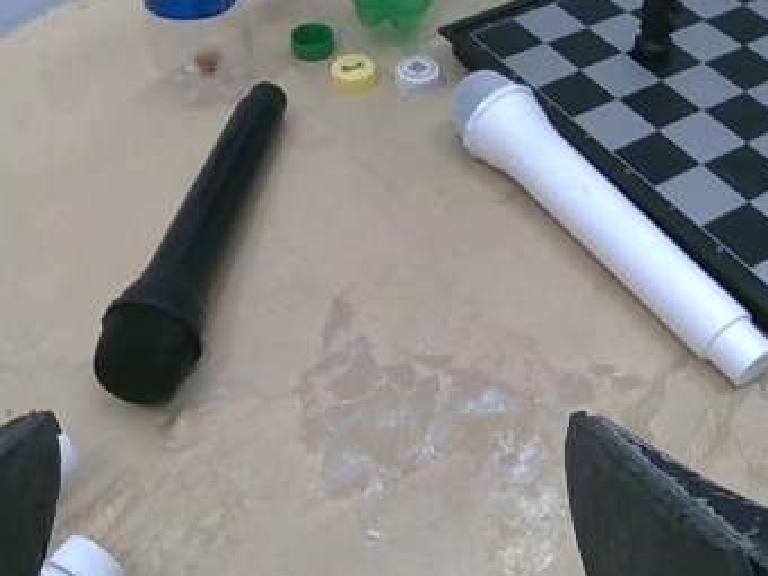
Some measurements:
Relative to the gripper, is the black microphone positioned on the left or the right in this image? Answer: left
gripper needs to line up with the white cap seen at column 80, row 570 — move left or right? Answer: left
Moving forward 2 in, would the gripper's fingertips stop short of the white cap seen at column 80, row 570? True or false? Answer: true
